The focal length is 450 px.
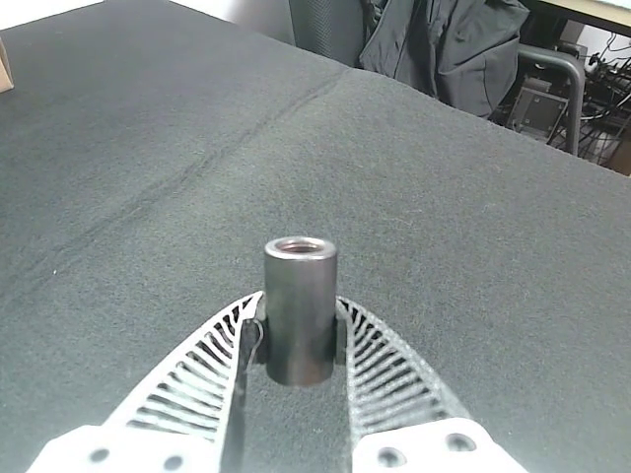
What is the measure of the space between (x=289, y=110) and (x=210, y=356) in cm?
34.1

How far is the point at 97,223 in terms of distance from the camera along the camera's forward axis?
300 mm

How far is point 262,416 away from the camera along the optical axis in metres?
0.22

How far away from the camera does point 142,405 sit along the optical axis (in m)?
0.09

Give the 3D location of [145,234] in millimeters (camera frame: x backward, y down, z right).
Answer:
(-297, 3, -110)

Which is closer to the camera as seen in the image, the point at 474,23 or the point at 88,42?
the point at 88,42

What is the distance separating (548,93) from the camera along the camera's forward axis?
4.356 ft

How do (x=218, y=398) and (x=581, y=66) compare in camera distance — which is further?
(x=581, y=66)

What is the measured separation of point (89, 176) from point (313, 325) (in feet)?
0.90

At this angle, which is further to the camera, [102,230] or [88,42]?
[88,42]

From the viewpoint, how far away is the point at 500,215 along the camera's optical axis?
1.103ft

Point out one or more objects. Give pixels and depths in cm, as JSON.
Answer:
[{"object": "upright grey sleeve", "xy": [301, 306], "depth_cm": 11.7}]

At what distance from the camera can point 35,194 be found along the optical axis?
31.3 cm

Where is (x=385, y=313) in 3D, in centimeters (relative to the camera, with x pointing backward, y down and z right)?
(-26.8, 5.0, 4.5)

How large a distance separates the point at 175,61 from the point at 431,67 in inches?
18.80

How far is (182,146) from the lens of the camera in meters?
0.36

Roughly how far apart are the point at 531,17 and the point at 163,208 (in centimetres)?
90.7

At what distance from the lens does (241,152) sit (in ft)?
1.20
